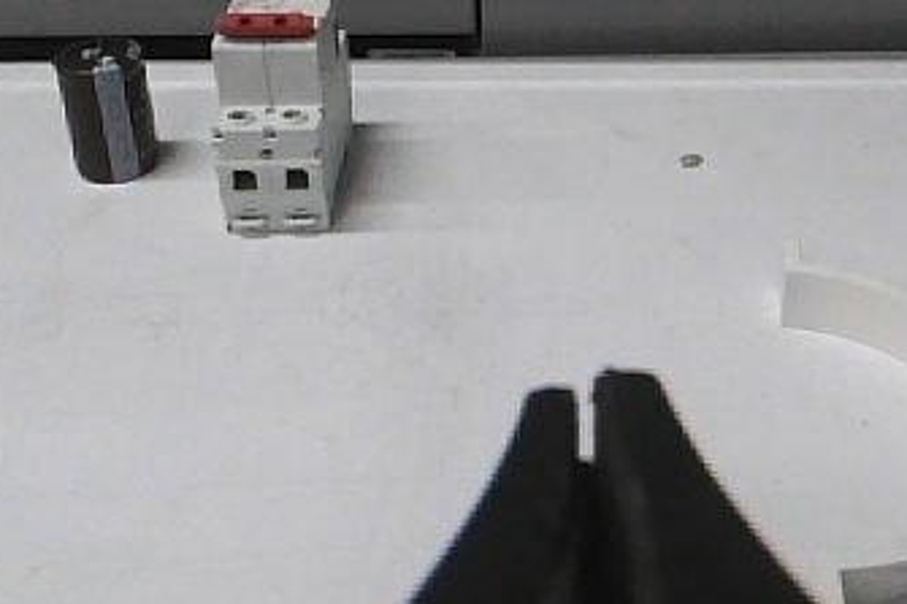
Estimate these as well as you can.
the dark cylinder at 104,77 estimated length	5.3 cm
